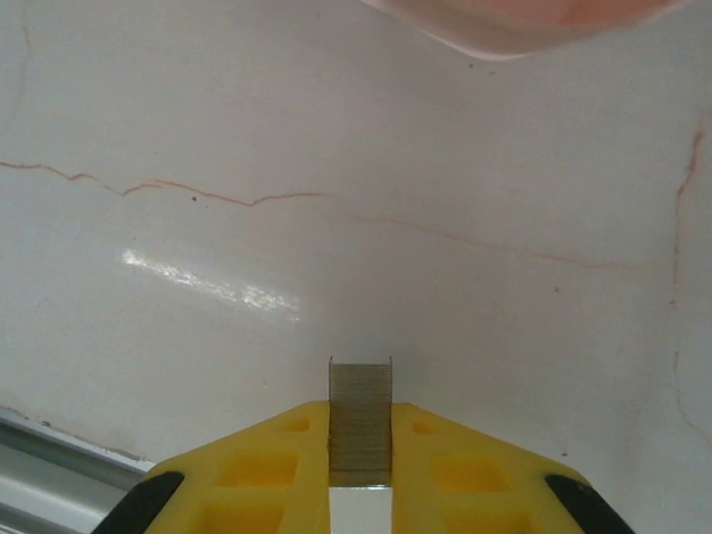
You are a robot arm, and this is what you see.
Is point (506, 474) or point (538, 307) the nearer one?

Point (506, 474)

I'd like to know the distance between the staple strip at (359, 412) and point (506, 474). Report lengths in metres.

~0.033 meters

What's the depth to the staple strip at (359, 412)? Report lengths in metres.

~0.090 meters

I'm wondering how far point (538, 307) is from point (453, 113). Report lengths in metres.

~0.047 meters

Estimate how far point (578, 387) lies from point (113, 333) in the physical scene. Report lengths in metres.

~0.115 meters

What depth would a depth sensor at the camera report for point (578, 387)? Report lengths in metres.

~0.104 meters

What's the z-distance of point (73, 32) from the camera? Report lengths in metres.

~0.098 meters

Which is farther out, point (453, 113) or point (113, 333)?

Point (113, 333)

